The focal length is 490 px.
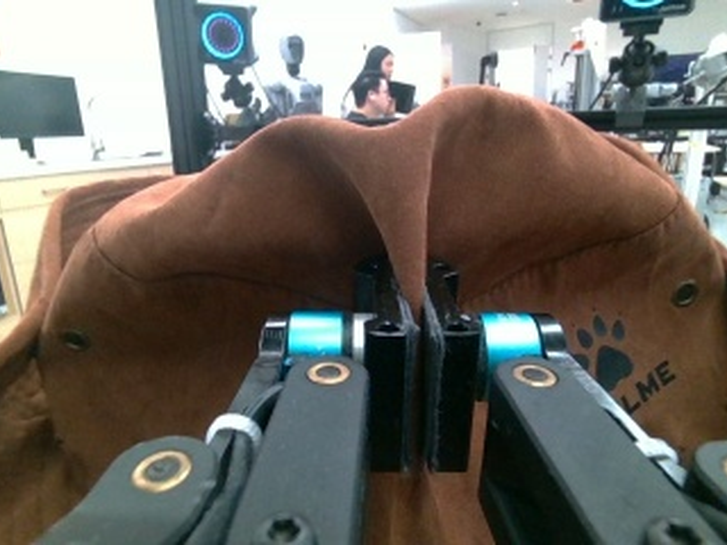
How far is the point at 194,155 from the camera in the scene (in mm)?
1274

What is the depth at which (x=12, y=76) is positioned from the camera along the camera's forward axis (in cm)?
276.3

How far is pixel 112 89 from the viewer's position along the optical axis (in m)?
3.395

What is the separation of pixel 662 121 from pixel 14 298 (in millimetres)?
2894

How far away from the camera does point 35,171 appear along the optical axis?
254.7cm

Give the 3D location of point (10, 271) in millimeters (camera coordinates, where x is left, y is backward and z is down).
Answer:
(1828, -2475, -6)

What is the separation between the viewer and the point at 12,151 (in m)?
2.786

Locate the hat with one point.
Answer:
(507,205)

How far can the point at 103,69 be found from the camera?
10.894ft

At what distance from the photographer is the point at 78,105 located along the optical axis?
3.156 metres

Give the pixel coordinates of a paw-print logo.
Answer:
(605, 350)

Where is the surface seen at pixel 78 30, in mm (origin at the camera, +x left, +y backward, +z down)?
(1888, -3171, -1603)

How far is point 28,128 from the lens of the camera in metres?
2.862

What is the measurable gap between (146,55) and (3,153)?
1357 mm

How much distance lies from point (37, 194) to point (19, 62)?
0.919 metres
